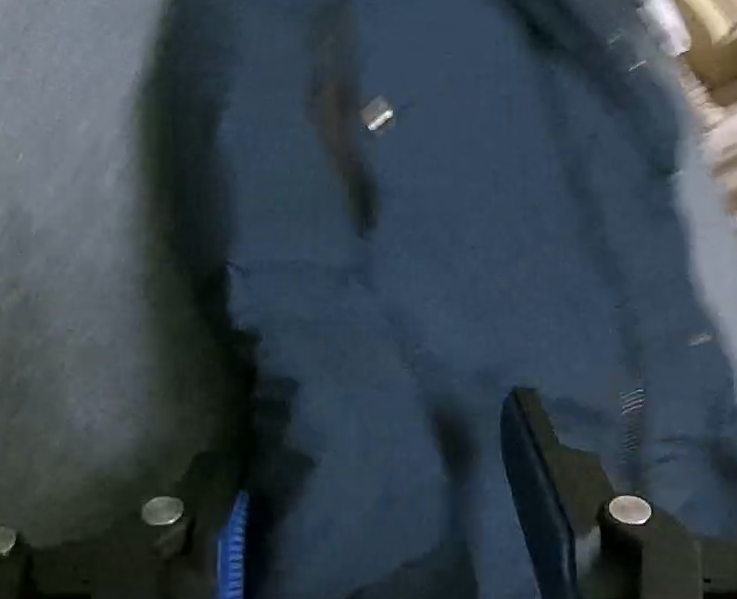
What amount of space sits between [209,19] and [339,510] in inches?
5.28

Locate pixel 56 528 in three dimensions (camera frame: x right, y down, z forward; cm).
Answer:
(-6.5, 4.9, 9.9)

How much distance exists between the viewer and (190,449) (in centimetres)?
12.6

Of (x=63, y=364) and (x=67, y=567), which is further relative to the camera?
(x=63, y=364)

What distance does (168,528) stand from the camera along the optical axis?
77 millimetres

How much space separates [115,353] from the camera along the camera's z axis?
4.73 inches

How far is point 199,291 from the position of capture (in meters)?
0.133

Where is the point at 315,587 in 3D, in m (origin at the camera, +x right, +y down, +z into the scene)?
(-0.010, 0.054, 0.097)

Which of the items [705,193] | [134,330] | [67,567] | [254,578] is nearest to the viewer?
[67,567]

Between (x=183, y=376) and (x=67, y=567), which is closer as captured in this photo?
(x=67, y=567)

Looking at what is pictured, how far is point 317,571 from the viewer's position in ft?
0.318

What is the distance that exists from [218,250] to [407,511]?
70 millimetres

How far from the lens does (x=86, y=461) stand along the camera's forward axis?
10.8cm

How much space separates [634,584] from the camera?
0.067 meters

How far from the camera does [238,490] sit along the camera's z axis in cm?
9.3

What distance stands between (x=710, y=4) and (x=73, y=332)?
0.974 meters

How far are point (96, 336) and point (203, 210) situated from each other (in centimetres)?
3.8
